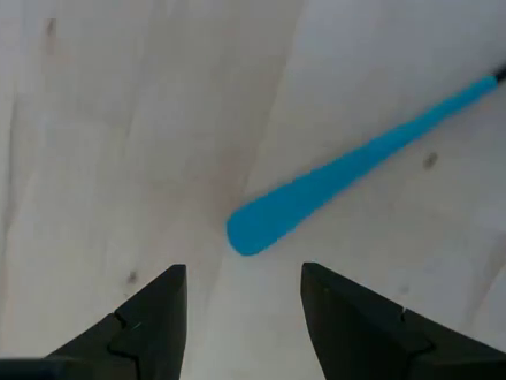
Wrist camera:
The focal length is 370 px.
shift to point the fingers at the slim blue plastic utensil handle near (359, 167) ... right: 0.041 m and up: 0.026 m
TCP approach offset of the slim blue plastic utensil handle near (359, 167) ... 0.027 m
